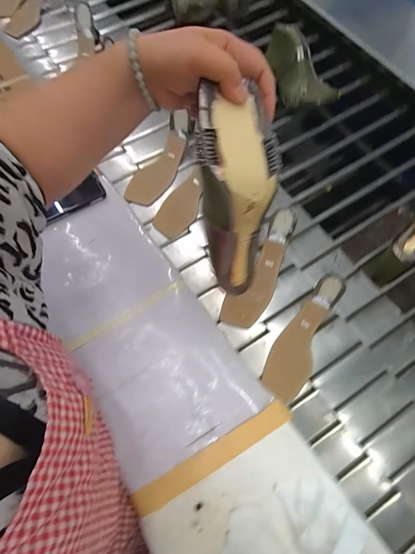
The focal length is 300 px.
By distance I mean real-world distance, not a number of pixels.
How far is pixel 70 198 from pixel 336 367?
568 mm

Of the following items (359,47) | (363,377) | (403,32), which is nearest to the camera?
(363,377)

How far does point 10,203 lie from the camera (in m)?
0.318

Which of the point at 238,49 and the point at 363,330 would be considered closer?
the point at 238,49

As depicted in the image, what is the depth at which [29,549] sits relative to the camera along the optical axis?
187mm

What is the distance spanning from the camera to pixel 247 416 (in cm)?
41.5

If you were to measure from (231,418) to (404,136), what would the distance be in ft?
2.491

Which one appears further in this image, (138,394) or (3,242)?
(138,394)

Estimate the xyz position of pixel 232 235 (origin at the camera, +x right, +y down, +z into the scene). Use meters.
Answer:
(0.029, -0.038, 0.379)

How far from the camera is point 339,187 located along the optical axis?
996 mm

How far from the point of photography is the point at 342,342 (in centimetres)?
53.5

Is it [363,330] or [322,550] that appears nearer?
[322,550]

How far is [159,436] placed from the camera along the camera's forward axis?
15.60 inches

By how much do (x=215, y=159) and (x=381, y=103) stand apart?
0.713 m

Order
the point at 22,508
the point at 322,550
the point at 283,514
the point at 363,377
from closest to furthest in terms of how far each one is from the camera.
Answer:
the point at 22,508
the point at 322,550
the point at 283,514
the point at 363,377

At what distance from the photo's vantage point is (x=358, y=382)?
49.9 centimetres

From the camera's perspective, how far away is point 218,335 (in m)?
0.523

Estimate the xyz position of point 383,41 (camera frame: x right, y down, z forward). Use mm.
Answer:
(511, -644, 1056)

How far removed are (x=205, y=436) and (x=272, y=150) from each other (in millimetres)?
361

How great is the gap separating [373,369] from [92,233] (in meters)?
0.561

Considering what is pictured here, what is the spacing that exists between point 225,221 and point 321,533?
15.70 inches

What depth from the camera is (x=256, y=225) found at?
14.94 inches

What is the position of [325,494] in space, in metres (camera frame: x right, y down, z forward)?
(0.156, 0.291, 0.347)
